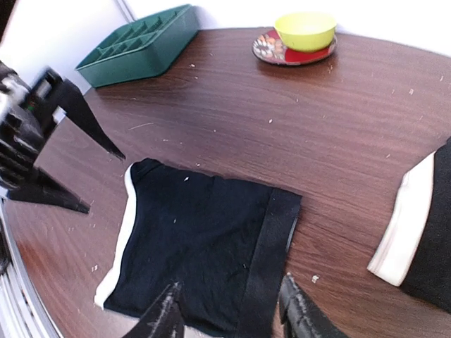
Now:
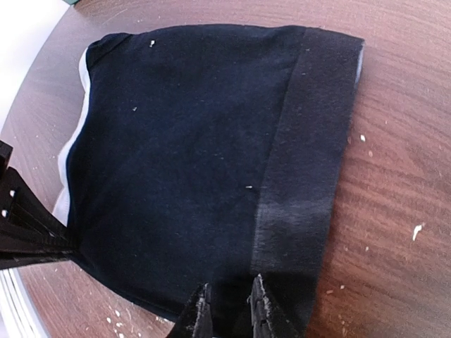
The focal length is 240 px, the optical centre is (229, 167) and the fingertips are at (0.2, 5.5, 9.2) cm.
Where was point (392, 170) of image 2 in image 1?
[303, 251]
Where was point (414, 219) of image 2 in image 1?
[313, 273]
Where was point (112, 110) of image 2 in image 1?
[156, 218]
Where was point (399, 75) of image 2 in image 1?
[315, 204]
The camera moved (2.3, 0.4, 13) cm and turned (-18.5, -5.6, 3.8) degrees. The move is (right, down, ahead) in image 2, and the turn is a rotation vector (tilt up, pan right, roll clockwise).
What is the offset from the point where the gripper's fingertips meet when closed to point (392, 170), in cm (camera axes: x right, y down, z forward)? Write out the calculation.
Same point in image 1: (303, 251)
Lens distortion: too large to triangulate
Depth by eye ≈ 8.9 cm
Right of the camera ≈ 7.3 cm
Down from the camera ≈ 0.1 cm
From the fingertips = (right, down, depth) - fingertips = (7.3, 0.1, 8.9) - (0.2, 5.5, 9.2) = (7.1, -5.4, -0.3) cm
Is that point where the fingertips would close? no
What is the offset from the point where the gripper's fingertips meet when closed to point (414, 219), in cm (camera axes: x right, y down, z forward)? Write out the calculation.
Same point in image 1: (313, 273)
Lens distortion: too large to triangulate
Depth by eye ≈ 8.0 cm
Right of the camera ≈ 8.0 cm
Down from the camera ≈ 2.2 cm
From the fingertips = (right, down, depth) - fingertips = (8.0, 2.2, 8.0) - (0.2, 5.5, 9.2) = (7.8, -3.3, -1.2) cm
Is that point where the fingertips would close? no
